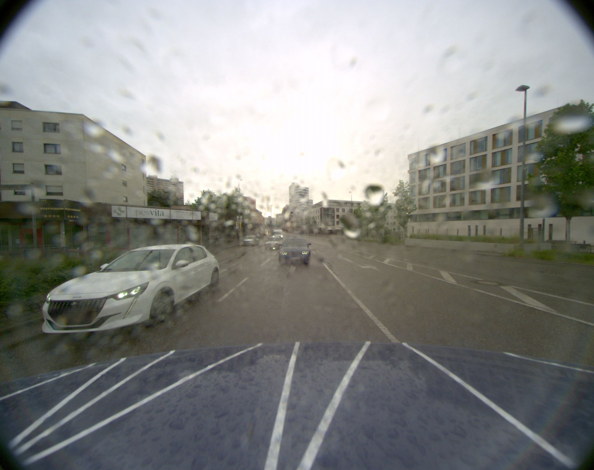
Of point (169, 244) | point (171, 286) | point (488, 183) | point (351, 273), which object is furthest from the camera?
point (488, 183)

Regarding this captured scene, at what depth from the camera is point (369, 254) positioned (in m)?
16.0

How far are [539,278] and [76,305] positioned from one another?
12512 millimetres

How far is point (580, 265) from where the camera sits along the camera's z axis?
9296mm

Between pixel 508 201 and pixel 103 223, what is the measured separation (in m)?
55.6

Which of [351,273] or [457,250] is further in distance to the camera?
[457,250]

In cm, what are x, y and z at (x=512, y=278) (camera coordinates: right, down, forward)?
(744, 144, 722)

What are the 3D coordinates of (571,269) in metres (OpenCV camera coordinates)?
(11.72, 1.37, 8.93)

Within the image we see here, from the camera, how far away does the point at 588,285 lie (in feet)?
20.5

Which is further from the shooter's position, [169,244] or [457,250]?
[169,244]

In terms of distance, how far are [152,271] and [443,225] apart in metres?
53.3

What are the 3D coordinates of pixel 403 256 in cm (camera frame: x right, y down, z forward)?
(712, 131, 1408)

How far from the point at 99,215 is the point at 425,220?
182 feet

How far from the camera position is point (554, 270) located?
8.70 meters

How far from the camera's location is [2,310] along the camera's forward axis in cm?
419

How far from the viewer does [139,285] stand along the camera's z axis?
3805 millimetres

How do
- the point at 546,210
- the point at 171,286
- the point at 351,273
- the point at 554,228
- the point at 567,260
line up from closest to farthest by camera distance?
the point at 171,286
the point at 351,273
the point at 567,260
the point at 546,210
the point at 554,228

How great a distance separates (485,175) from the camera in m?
39.1

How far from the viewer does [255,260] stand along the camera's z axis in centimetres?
1444

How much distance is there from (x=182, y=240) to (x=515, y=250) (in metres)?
26.1

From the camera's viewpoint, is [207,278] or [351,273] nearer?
[207,278]

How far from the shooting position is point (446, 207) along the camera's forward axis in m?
44.5

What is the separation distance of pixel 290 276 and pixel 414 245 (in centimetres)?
1771
